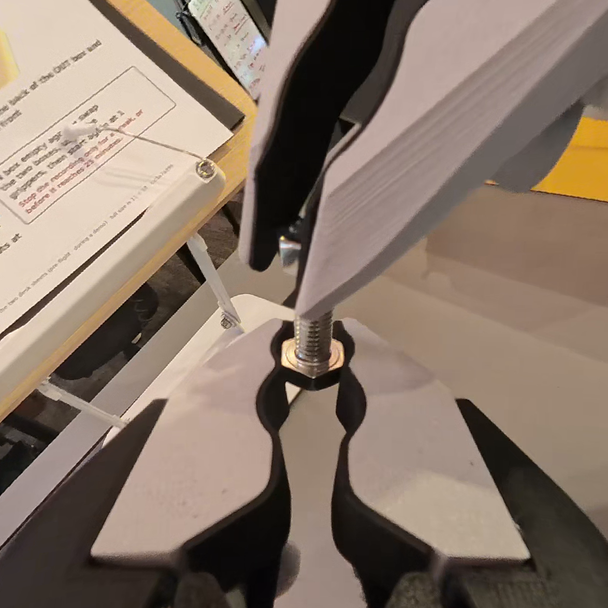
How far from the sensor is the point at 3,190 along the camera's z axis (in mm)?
268

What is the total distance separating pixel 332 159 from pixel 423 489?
0.06 m

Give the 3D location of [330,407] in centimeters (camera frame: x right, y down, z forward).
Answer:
(2.2, 8.6, 33.2)

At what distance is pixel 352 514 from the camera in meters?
0.07

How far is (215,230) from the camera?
303.3 cm

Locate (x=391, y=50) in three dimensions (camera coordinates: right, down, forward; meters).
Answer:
(0.019, -0.055, 0.100)

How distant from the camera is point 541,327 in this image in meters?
0.30

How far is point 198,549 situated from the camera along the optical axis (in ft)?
0.20

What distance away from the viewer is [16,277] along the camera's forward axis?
25.3 cm

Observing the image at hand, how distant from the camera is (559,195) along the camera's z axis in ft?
1.27

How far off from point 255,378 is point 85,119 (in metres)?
0.27

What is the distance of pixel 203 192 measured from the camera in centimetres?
28.0

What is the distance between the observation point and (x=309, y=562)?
0.836 feet

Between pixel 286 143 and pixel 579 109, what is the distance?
0.06 meters

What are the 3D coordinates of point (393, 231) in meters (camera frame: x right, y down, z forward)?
(0.015, -0.012, 0.073)
